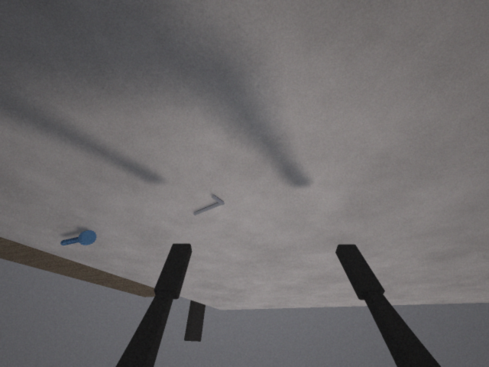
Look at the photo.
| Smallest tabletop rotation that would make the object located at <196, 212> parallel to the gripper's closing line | 36° |
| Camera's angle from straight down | 51° |
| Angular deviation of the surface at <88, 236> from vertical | 1° |
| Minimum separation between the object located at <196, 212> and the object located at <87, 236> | 119 mm |
